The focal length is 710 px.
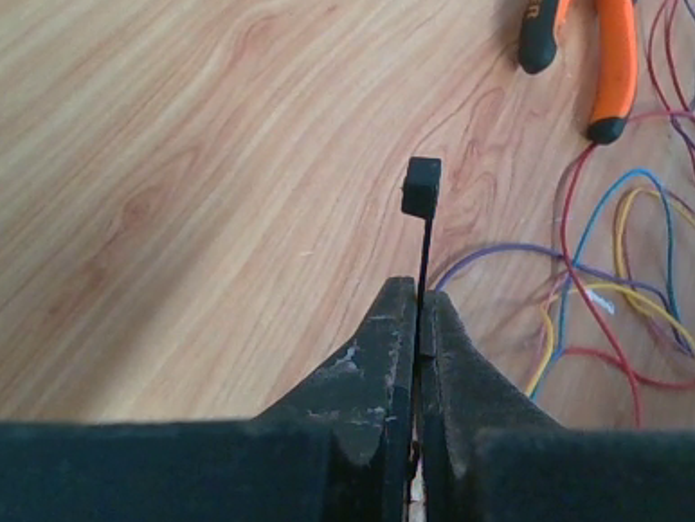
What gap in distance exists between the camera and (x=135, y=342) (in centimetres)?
16.4

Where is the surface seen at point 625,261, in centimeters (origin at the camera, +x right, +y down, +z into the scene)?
(11.7, 0.1, 28.7)

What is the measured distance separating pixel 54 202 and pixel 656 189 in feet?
0.85

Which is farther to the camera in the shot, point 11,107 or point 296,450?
point 11,107

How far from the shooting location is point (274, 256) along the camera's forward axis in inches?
7.42

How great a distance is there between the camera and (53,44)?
0.538ft

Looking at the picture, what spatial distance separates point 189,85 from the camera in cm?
18.3

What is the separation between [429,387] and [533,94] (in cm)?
20.7

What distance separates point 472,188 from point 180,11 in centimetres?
11.0

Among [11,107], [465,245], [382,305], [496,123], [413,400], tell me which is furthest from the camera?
[496,123]

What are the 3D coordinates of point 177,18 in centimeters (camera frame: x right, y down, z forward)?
(-4.4, -6.3, 18.4)

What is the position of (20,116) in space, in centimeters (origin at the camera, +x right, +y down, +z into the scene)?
(-7.1, -3.2, 15.7)

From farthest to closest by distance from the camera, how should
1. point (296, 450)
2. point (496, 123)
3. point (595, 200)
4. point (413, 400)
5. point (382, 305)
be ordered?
point (595, 200), point (496, 123), point (382, 305), point (413, 400), point (296, 450)

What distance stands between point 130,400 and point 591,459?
14.2 cm

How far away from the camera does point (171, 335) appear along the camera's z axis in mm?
169

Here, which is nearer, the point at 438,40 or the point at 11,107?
the point at 11,107

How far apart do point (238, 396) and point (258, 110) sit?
0.08m

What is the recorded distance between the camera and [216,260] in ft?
0.59

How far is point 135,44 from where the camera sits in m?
0.18

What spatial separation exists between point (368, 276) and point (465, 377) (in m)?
0.11

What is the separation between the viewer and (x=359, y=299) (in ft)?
0.66

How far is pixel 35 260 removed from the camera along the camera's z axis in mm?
154

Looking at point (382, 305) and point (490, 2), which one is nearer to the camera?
point (382, 305)
